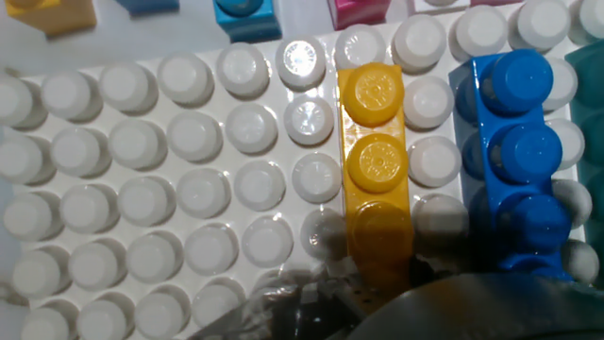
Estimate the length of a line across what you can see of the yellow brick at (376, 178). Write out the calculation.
Real size ~ 2.8 cm
Opposite edges: (343, 181), (407, 176)
Apparent size = sqrt((407 - 343)**2 + (181 - 176)**2) = 64 px
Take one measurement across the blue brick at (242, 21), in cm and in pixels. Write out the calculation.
Real size ~ 3.3 cm
Opposite edges: (217, 21), (277, 21)
Apparent size = 277 - 217 = 60 px
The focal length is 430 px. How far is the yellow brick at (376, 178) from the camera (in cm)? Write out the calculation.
Distance = focal length * real size / apparent size = 430 * 2.8 / 64 = 18.8 cm
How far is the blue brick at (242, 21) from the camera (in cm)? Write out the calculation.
Distance = focal length * real size / apparent size = 430 * 3.3 / 60 = 23.6 cm
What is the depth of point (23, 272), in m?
0.231
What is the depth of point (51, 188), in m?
0.240
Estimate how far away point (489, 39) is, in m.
0.220
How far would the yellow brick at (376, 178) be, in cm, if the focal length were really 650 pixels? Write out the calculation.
Distance = focal length * real size / apparent size = 650 * 2.8 / 64 = 28.4 cm
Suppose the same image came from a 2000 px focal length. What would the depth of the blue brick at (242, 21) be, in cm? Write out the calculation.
Distance = focal length * real size / apparent size = 2000 * 3.3 / 60 = 110.0 cm
